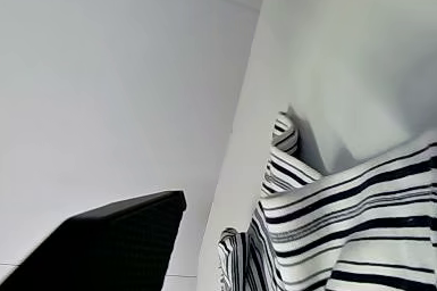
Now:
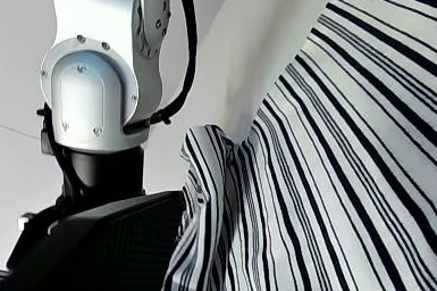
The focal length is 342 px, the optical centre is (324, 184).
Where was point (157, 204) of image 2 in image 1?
on the gripper
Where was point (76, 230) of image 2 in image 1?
on the gripper
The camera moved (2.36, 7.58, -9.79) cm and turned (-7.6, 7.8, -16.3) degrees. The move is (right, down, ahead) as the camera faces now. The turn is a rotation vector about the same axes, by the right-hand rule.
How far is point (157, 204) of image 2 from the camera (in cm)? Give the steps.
Match in image 1: it moves with the camera, so can't triangulate
Depth by eye ~ 8.7 cm
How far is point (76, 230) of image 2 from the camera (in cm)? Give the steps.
Match in image 1: it moves with the camera, so can't triangulate
Depth by eye ~ 6.3 cm
